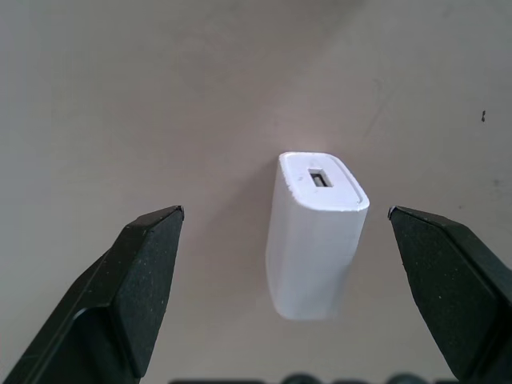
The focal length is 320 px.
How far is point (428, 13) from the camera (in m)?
0.10
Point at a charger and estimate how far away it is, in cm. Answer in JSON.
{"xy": [313, 232], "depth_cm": 9.3}
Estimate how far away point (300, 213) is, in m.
0.09
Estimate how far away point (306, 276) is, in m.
0.10
